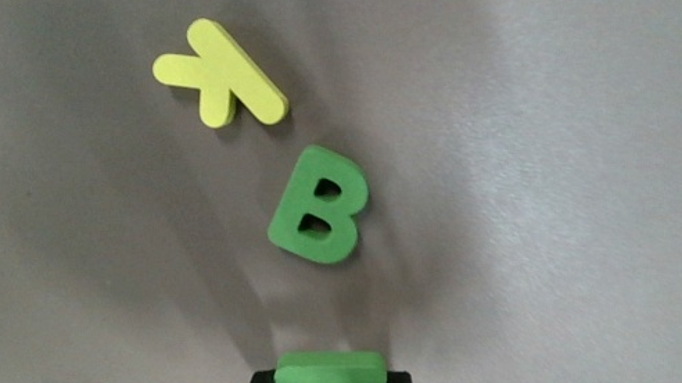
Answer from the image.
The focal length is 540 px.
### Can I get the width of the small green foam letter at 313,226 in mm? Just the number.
21

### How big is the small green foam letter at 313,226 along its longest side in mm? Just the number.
31

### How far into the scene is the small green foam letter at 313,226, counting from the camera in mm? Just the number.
162

